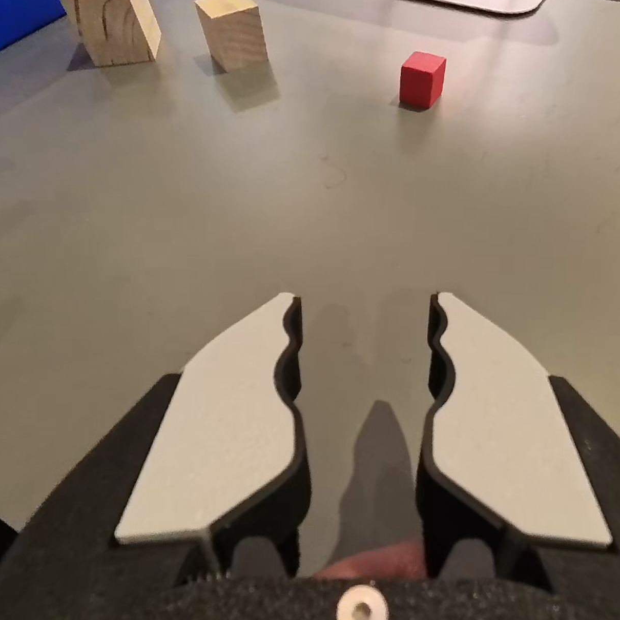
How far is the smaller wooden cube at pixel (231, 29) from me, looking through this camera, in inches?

13.5 inches.

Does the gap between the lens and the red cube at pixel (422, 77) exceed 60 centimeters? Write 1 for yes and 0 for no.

0

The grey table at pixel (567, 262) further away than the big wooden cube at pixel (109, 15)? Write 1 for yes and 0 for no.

0

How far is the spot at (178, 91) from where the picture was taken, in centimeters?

35.3 centimeters.

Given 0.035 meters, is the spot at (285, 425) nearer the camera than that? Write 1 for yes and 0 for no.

0

